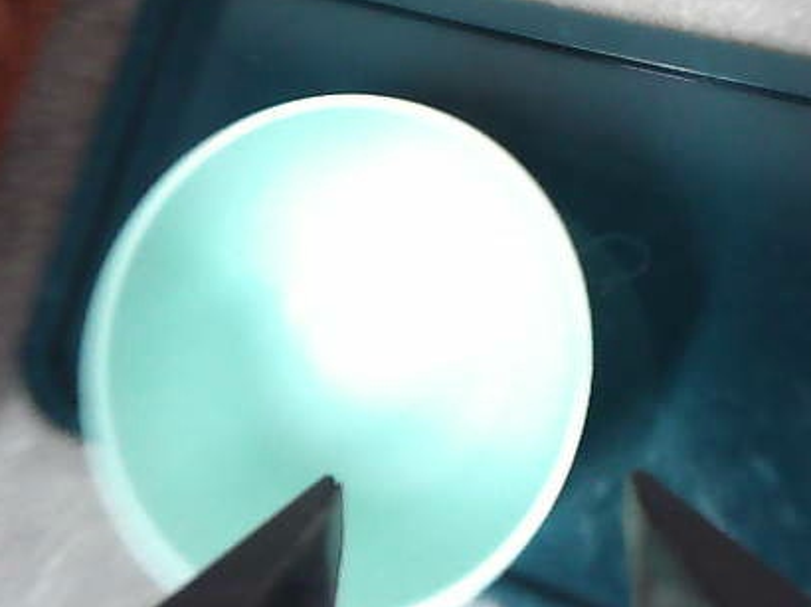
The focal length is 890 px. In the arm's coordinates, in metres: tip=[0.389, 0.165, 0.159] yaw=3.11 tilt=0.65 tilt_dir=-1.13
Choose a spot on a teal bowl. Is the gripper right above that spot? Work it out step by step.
Teal bowl: pixel (341, 293)
Where the gripper would land: (578, 493)
Gap right in the picture: about -0.078 m
Gap up in the picture: about 0.054 m
Picture right, in the arm's axes = (cos(yaw), sin(yaw)) = (cos(3.11), sin(3.11)) = (-1.000, 0.032)
Picture up, in the arm's axes = (-sin(yaw), cos(yaw)) = (-0.032, -1.000)
Move = gap right * picture right + gap up * picture up = -0.078 * (-1.000, 0.032) + 0.054 * (-0.032, -1.000) = (0.076, -0.056) m
Goal = tip + move = (0.389, 0.165) + (0.076, -0.056) = (0.465, 0.109) m
Distance to move = sqrt(0.076^2 + (-0.056)^2) = 0.094 m
Lined up (within 0.02 m)? 0.094 >= 0.02, so no
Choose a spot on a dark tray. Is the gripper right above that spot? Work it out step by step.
Dark tray: pixel (808, 234)
Where the gripper would land: (578, 493)
Gap right in the picture: about 0.049 m
Gap up in the picture: about 0.065 m
Picture right, in the arm's axes = (cos(yaw), sin(yaw)) = (cos(3.11), sin(3.11)) = (-1.000, 0.032)
Picture up, in the arm's axes = (-sin(yaw), cos(yaw)) = (-0.032, -1.000)
Move = gap right * picture right + gap up * picture up = 0.049 * (-1.000, 0.032) + 0.065 * (-0.032, -1.000) = (-0.051, -0.063) m
Goal = tip + move = (0.389, 0.165) + (-0.051, -0.063) = (0.338, 0.102) m
Distance to move = sqrt((-0.051)^2 + (-0.063)^2) = 0.081 m
Lined up (within 0.02 m)? 0.081 >= 0.02, so no
